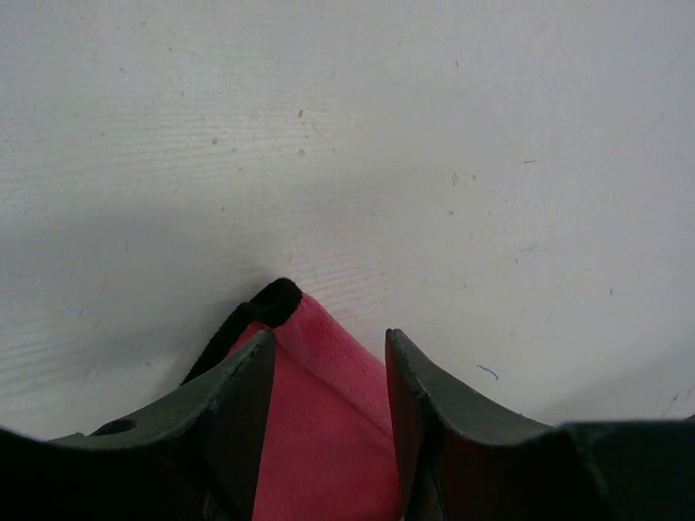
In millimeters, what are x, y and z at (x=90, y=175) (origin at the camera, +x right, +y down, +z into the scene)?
(-109, -37, 172)

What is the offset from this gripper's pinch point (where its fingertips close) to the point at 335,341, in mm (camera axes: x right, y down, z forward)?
(-2, 16, 73)

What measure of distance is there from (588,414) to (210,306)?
0.320 metres

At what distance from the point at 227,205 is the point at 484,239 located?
161 millimetres

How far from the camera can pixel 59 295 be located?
17.4cm

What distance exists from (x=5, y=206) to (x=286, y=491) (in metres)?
0.186

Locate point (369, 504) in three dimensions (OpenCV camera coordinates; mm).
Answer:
(9, 143, 251)

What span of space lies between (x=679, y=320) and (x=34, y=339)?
0.488 meters

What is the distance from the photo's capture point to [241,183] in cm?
20.0

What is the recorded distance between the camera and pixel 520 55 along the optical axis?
262 millimetres

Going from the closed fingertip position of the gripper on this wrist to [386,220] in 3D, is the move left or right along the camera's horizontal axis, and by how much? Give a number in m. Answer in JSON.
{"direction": "right", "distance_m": 0.026}

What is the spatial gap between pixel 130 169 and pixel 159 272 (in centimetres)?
4.6

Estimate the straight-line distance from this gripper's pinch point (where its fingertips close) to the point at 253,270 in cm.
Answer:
7.6

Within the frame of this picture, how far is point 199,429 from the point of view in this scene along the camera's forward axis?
70mm

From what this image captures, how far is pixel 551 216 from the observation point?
0.295 m

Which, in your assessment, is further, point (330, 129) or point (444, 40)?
point (444, 40)

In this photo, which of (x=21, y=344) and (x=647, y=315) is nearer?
(x=21, y=344)

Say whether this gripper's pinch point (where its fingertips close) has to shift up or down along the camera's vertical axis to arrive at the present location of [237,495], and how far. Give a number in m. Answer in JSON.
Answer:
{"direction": "down", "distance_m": 0.026}

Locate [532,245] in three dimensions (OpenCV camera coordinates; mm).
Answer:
(123, -13, 291)

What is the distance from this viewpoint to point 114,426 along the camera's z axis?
0.069m

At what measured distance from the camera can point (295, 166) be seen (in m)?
0.210

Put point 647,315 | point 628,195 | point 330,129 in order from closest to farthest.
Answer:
point 330,129 < point 628,195 < point 647,315

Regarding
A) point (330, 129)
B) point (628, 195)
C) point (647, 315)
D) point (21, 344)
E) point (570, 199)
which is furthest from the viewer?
point (647, 315)

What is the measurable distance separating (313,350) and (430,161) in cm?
12.5

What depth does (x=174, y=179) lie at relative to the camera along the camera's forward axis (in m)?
0.187

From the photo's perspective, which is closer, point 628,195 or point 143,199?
point 143,199

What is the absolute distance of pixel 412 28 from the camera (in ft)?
0.743
